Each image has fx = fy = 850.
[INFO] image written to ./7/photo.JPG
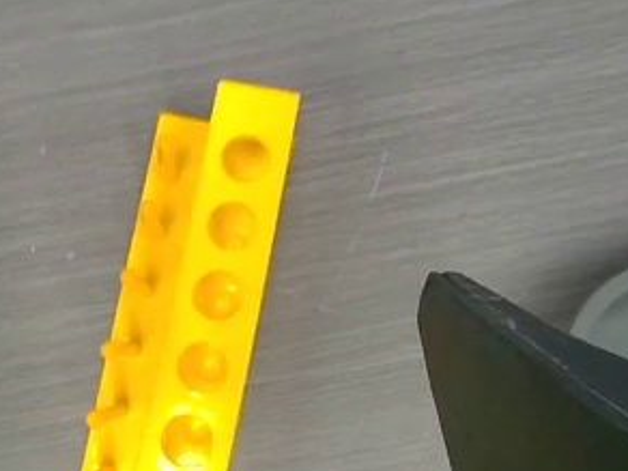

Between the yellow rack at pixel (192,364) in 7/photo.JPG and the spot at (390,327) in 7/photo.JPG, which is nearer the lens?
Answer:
the yellow rack at pixel (192,364) in 7/photo.JPG
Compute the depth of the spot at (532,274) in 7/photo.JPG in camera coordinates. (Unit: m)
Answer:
approx. 0.479 m
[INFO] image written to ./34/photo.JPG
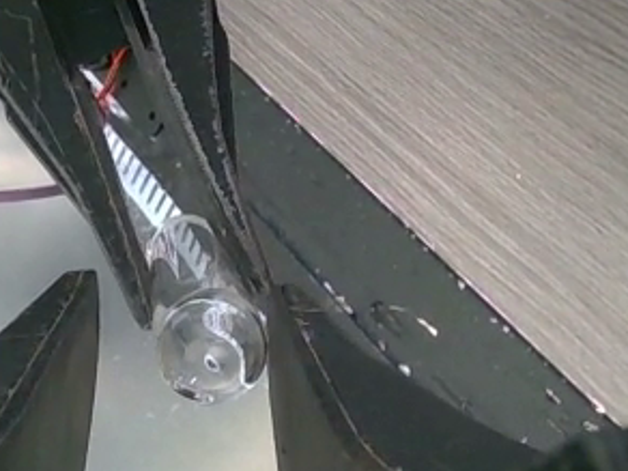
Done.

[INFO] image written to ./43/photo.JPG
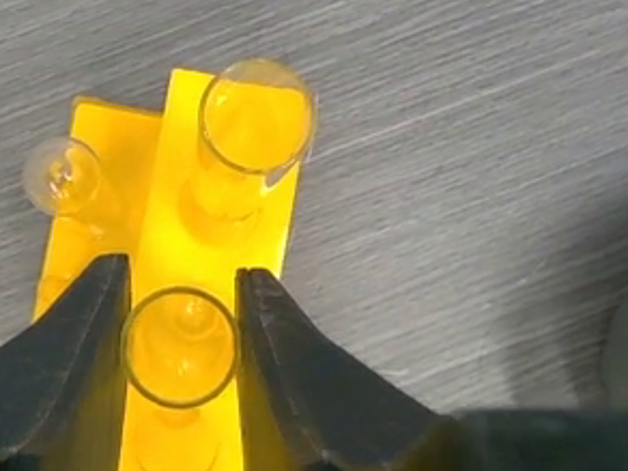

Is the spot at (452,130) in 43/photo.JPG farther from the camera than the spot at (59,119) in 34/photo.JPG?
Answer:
yes
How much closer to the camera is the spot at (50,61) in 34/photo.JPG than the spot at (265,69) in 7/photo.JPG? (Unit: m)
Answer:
0.314 m
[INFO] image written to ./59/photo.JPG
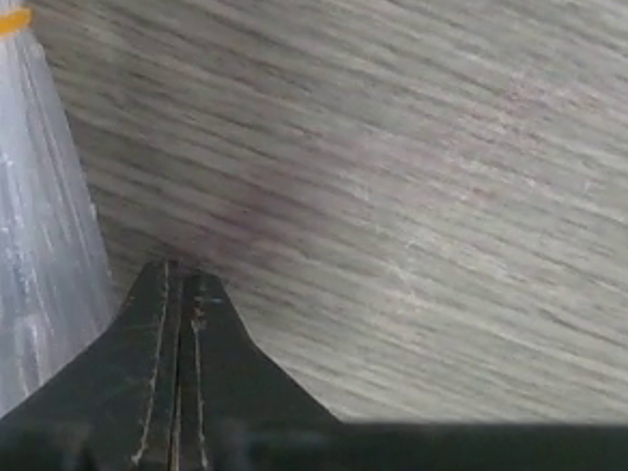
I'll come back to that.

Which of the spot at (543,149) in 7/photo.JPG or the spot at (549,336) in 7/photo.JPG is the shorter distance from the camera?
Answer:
the spot at (549,336) in 7/photo.JPG
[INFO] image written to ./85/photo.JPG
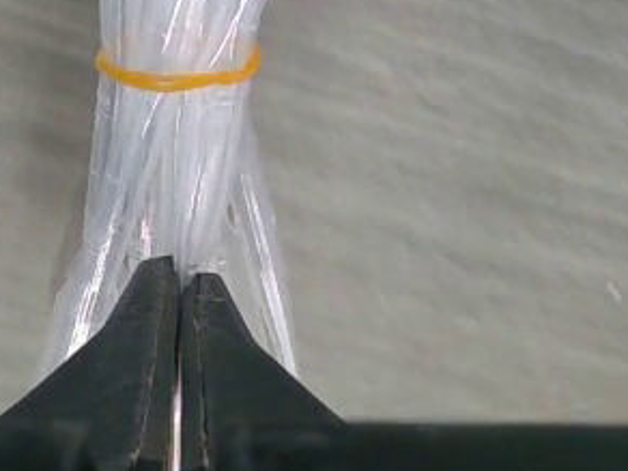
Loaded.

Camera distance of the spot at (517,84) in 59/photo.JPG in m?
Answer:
approx. 0.140 m
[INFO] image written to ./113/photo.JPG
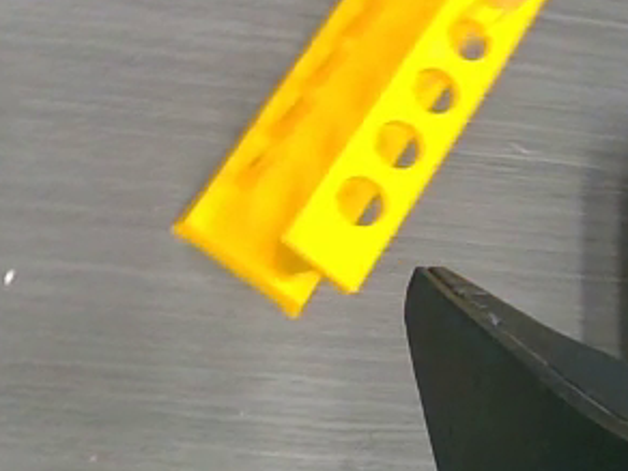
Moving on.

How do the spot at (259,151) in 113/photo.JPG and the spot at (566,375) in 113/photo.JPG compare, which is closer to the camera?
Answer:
the spot at (566,375) in 113/photo.JPG
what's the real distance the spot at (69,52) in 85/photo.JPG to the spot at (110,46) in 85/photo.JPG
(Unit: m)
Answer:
approx. 0.028 m
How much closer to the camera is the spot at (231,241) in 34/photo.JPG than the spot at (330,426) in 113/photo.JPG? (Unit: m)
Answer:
0.245 m
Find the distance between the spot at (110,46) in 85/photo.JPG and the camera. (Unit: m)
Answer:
approx. 0.139 m
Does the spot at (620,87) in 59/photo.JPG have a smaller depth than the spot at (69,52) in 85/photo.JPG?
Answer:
yes
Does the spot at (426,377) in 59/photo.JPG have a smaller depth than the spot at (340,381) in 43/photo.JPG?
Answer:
no
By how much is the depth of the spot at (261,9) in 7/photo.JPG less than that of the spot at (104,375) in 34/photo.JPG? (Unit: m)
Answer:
0.129 m
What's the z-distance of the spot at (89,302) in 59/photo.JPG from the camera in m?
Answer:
approx. 0.136 m
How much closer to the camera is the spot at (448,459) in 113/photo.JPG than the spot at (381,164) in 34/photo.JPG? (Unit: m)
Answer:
0.331 m
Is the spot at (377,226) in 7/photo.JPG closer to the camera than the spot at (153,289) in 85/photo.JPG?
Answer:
no
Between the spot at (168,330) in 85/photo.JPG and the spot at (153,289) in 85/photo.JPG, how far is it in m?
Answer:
approx. 0.017 m
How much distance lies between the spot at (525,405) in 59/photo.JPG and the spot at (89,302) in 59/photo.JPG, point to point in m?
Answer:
approx. 0.084 m
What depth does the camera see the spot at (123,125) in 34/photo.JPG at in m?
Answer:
approx. 0.595 m
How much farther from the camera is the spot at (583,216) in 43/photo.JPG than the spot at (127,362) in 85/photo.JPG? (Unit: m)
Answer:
0.239 m
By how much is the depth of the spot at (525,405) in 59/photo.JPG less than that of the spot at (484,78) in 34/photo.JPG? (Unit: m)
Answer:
0.262 m
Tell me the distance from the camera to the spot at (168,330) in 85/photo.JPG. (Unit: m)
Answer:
approx. 0.111 m
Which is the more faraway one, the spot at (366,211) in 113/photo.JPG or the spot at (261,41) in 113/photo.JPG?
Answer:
the spot at (261,41) in 113/photo.JPG
